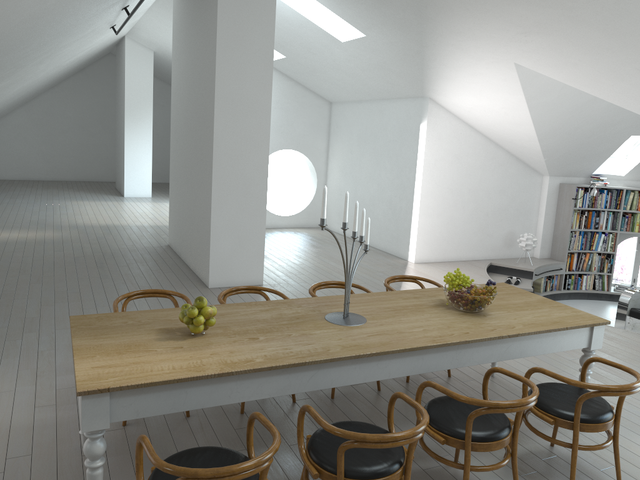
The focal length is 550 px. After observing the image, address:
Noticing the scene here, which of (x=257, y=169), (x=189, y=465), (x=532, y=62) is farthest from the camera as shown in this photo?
(x=257, y=169)

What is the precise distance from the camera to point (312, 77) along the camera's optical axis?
1025 centimetres

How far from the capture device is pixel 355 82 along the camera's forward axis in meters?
9.41

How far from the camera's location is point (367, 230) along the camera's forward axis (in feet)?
12.0

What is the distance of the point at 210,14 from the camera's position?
6.58 m

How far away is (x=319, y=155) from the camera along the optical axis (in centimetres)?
1156

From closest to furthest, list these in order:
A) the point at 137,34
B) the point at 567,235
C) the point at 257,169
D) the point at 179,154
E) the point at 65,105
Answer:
the point at 257,169 < the point at 179,154 < the point at 567,235 < the point at 137,34 < the point at 65,105

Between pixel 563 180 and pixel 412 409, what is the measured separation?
7.19 m

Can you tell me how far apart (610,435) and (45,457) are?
326 centimetres

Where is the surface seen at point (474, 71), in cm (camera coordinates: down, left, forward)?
(-188, -191, 687)

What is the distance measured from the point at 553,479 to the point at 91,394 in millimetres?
2656

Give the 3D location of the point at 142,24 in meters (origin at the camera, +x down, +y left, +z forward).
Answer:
(-4.36, 3.89, 12.12)

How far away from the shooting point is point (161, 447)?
337cm

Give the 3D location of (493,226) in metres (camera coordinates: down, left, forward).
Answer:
(0.05, -2.97, 9.50)

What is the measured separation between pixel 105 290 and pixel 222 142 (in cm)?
220

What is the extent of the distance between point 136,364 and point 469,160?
7.40 m

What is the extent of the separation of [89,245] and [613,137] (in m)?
8.36

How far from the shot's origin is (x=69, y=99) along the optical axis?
686 inches

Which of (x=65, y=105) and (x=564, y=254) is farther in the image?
(x=65, y=105)

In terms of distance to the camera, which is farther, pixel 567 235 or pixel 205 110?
pixel 567 235

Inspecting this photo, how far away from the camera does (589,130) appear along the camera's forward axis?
8236mm

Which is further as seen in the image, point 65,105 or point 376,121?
point 65,105

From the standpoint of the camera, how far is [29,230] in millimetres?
9558
